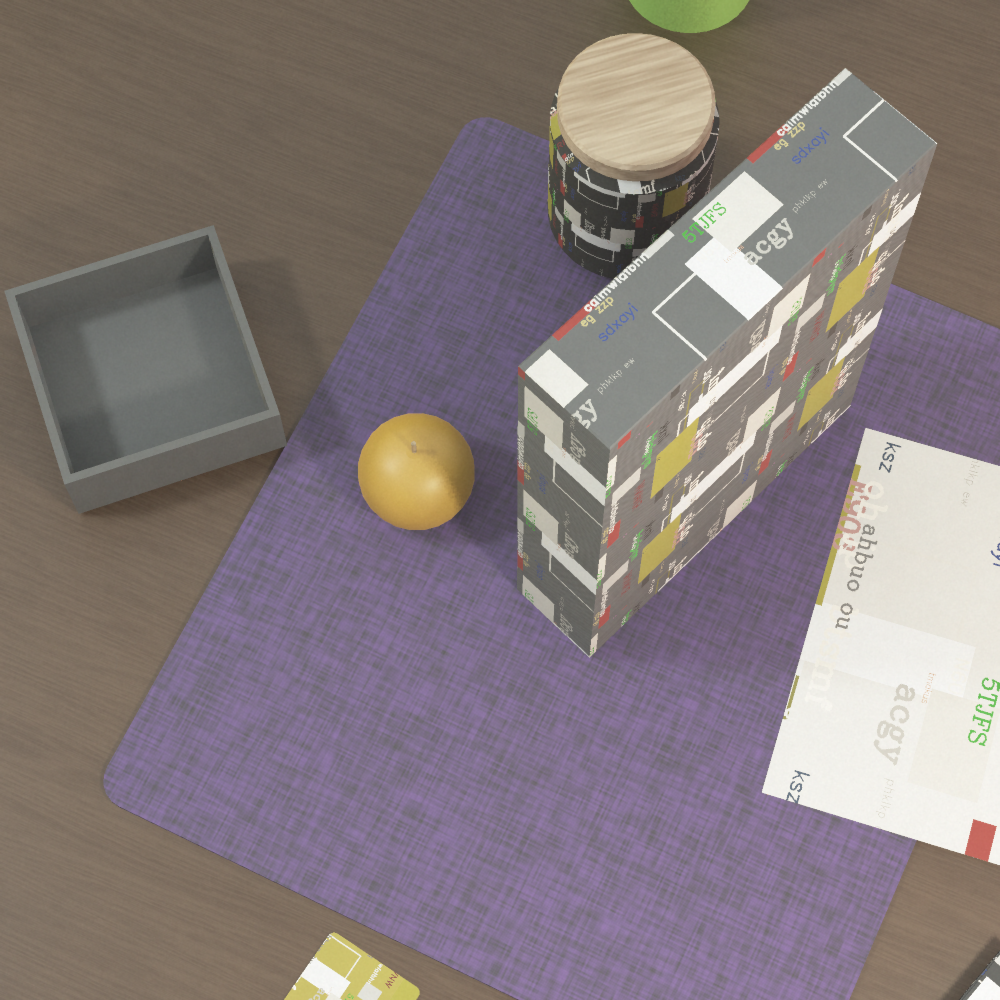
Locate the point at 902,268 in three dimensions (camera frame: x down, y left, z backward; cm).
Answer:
(-12.8, -22.2, -129.8)

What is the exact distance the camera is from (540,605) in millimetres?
1215

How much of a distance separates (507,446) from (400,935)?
0.877 ft

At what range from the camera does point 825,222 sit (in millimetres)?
989

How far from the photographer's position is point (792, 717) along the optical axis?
1.202 meters

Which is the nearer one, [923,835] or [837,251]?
[837,251]

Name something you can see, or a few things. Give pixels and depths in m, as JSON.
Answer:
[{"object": "jar", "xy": [628, 148], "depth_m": 1.184}]

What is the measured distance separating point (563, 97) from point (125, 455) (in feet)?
0.985

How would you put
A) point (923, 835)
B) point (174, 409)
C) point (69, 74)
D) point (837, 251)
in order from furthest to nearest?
point (69, 74)
point (174, 409)
point (923, 835)
point (837, 251)

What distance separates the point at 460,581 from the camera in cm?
123.1

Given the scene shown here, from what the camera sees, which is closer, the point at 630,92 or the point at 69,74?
the point at 630,92

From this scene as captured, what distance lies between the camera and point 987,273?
4.254 feet

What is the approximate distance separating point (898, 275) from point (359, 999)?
1.608 ft

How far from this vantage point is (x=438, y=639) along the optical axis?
121.9cm

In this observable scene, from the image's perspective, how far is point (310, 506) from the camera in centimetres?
124.6

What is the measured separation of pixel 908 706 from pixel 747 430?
187 mm

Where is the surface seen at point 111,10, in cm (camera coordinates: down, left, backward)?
(-28.4, 22.5, -136.2)

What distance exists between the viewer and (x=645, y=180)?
1.191 meters
